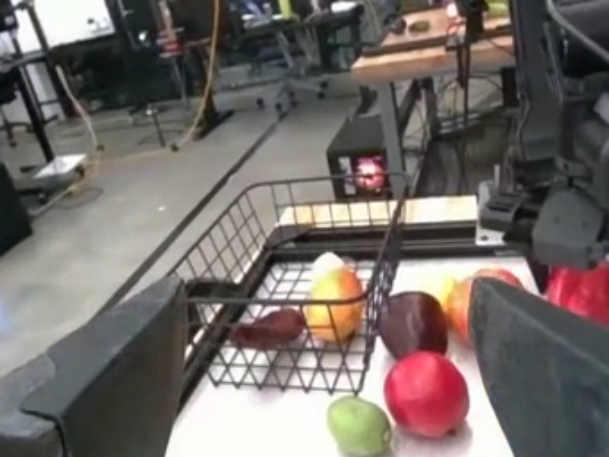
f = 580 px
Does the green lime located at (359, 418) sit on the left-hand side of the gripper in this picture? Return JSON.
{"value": false}
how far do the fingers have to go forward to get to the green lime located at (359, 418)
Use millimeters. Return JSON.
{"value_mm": 291}
